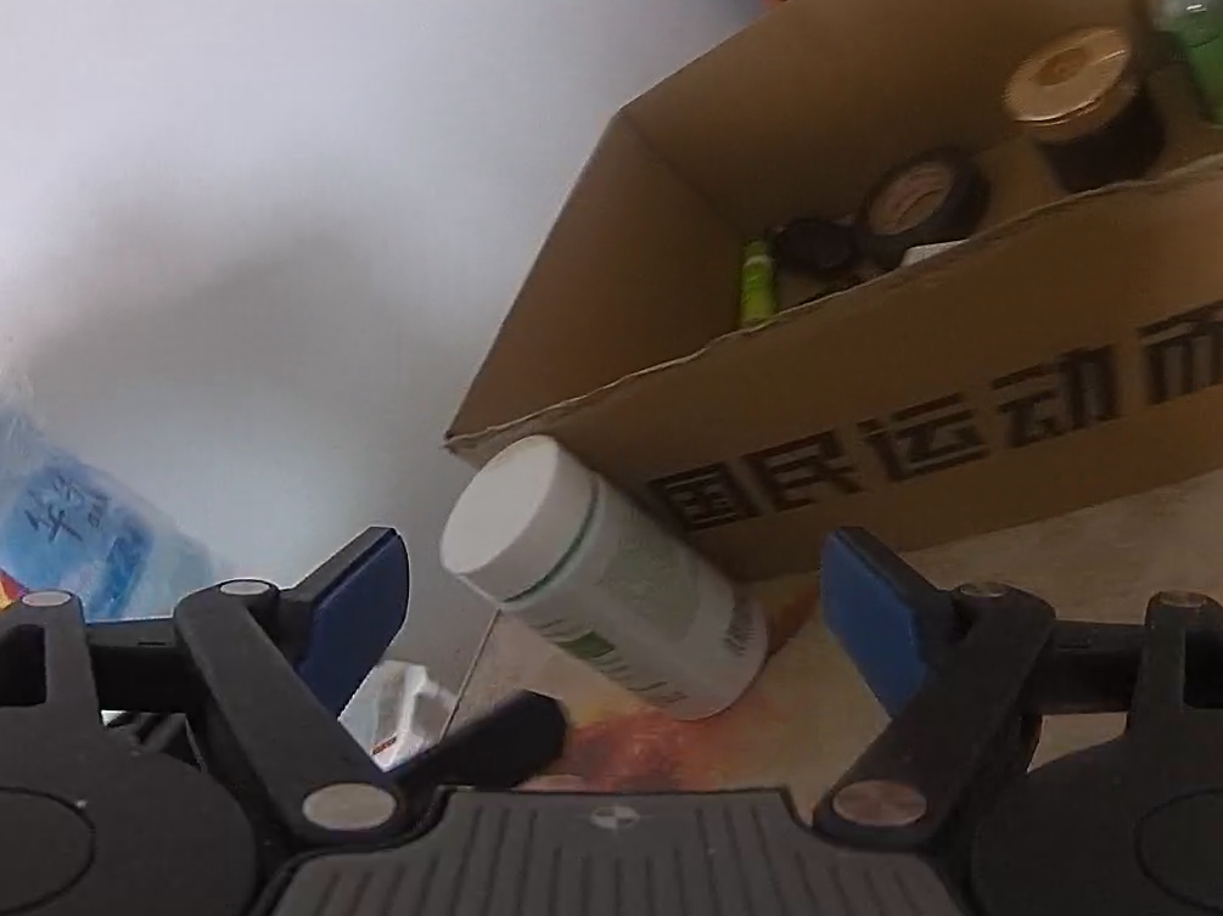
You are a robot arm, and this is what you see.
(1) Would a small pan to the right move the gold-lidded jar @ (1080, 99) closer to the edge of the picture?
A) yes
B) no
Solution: B
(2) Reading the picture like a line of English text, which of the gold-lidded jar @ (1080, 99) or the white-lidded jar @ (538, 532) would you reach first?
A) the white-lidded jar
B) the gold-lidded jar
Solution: A
